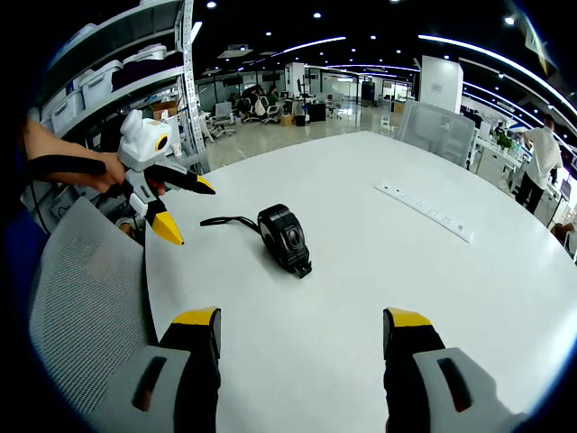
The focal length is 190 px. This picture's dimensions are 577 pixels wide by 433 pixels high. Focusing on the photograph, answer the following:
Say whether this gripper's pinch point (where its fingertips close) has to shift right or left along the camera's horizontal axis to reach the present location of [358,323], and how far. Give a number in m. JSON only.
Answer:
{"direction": "right", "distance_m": 0.078}

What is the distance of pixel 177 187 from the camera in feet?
0.94

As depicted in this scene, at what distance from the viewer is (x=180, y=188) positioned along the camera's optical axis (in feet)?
0.95

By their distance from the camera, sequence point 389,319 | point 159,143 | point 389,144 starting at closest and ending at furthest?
point 389,319 < point 159,143 < point 389,144

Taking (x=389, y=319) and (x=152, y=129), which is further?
(x=152, y=129)

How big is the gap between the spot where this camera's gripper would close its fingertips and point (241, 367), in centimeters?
14.6

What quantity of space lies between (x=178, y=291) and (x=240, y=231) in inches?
6.68

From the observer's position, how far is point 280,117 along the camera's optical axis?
447.5 cm

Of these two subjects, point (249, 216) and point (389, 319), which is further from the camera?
point (249, 216)

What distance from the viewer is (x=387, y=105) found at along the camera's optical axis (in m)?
5.04

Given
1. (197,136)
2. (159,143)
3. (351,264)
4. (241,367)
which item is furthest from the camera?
(197,136)

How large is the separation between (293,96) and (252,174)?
5351mm

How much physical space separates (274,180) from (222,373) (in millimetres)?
472

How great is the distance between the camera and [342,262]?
301 mm

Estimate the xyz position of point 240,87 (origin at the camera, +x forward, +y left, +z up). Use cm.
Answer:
(496.4, 182.1, 439.4)

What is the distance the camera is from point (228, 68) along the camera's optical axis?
14.899 ft

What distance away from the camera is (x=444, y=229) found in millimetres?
341

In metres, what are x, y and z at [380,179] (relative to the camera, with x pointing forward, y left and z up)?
(0.519, -0.251, 0.125)

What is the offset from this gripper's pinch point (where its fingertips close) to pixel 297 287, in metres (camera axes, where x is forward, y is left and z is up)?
(0.144, 0.001, -0.035)

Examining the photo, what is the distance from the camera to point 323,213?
40.2 cm

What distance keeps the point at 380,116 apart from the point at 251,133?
3799 millimetres

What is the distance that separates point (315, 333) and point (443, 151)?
3.498 ft

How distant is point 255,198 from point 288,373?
0.39 metres

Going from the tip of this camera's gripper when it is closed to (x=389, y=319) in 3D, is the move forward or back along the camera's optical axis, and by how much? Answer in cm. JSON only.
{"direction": "back", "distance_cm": 4.2}

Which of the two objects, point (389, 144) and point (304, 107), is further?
point (304, 107)

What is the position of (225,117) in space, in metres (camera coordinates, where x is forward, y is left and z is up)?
(4.323, 1.862, 2.753)

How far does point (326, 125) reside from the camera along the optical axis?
4.28 meters
